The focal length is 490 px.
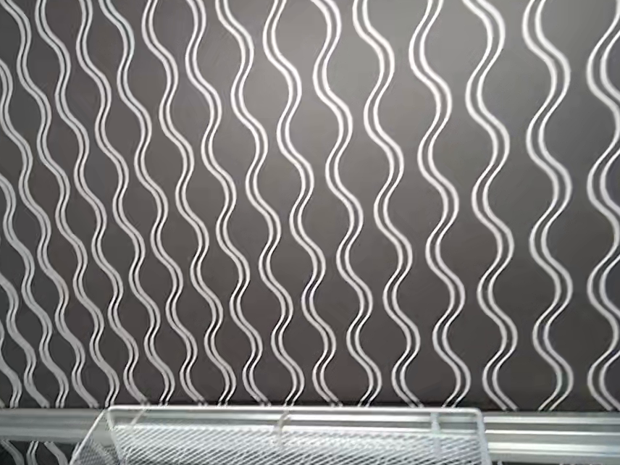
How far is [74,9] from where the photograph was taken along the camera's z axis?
0.504 meters

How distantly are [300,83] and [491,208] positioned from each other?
200 mm

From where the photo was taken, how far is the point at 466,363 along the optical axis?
0.487 m

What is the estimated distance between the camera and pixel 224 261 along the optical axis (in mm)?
526

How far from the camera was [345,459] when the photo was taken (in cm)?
48.0

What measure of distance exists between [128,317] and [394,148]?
355 mm

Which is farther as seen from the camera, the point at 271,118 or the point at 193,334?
the point at 193,334

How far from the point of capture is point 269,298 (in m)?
0.523

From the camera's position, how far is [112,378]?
59.0cm

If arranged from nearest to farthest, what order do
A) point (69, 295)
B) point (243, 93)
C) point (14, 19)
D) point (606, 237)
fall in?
point (606, 237)
point (243, 93)
point (14, 19)
point (69, 295)

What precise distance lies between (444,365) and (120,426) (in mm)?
364

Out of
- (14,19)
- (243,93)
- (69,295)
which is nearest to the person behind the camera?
(243,93)

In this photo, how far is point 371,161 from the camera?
1.550ft

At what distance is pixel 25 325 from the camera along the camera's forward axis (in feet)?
1.971

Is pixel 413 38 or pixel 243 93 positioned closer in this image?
pixel 413 38

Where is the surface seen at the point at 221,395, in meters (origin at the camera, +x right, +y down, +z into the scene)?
(-0.107, 0.182, 0.558)

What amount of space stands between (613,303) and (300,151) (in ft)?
0.970

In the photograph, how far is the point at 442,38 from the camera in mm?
439

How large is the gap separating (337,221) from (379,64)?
0.134m

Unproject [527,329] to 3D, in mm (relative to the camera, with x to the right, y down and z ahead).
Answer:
(192, 85, 469)

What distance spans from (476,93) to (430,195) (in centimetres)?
8.4

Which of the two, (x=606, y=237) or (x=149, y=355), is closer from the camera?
(x=606, y=237)

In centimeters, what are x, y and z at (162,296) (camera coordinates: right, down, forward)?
(-17.6, 7.1, 55.2)
